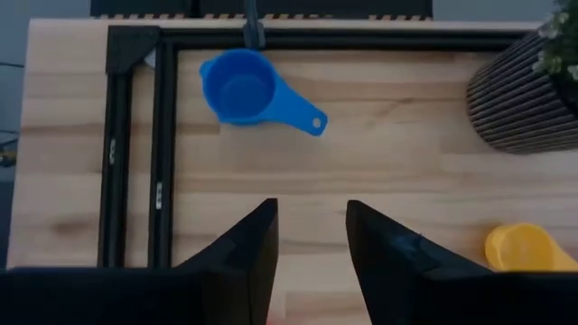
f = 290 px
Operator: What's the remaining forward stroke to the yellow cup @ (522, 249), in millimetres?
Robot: About 185 millimetres.
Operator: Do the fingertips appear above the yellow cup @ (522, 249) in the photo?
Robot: Yes.
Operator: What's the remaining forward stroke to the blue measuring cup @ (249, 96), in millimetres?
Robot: About 266 millimetres.
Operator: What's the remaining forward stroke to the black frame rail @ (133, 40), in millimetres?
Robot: About 274 millimetres.
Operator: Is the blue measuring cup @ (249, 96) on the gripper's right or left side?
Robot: For the blue measuring cup @ (249, 96), it's left.
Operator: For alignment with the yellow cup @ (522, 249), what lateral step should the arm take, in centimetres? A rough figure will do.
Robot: From here, 26 centimetres right.
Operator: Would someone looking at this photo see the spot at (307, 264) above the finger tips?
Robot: No.
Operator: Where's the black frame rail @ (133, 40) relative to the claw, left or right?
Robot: The black frame rail @ (133, 40)? left.
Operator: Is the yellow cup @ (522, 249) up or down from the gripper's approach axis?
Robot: Shift down.
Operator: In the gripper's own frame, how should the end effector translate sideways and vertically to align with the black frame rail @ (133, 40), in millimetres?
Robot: It's 197 millimetres left and 78 millimetres up.
